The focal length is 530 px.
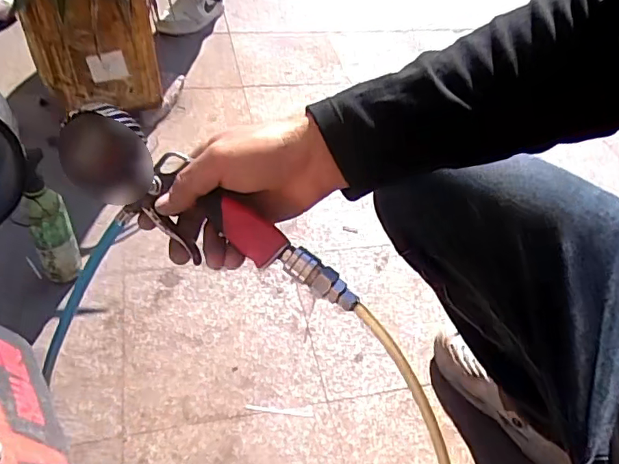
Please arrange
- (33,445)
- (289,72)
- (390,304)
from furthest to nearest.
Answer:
(289,72) > (390,304) > (33,445)

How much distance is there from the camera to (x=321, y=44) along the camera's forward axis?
1571 millimetres

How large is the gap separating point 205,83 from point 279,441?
91.1 cm

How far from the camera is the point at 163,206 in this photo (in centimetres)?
39.4

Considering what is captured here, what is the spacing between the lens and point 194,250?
0.428 m

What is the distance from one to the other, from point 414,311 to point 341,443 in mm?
288

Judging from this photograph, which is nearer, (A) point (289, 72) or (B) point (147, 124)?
(B) point (147, 124)

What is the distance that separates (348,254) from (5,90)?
2.831 feet

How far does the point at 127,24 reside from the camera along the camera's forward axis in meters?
1.022

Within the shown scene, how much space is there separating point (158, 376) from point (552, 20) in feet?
2.276

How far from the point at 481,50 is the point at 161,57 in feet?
4.282

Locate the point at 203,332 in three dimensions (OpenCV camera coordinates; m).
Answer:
(-0.174, 0.165, 0.874)

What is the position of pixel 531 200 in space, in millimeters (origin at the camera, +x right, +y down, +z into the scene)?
(208, -30, 504)

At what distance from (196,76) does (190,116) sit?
161 mm

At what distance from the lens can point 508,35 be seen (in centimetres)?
39.3

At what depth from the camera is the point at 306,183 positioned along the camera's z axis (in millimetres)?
406

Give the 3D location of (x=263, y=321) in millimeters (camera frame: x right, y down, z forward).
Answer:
(-78, 151, 900)

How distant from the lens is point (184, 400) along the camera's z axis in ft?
2.591

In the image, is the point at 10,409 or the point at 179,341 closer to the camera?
the point at 10,409

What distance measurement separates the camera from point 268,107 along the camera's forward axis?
1.319 meters

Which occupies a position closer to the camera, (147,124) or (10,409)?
(10,409)

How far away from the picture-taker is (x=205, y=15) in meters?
1.504

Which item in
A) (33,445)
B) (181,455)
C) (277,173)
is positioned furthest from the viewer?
(181,455)
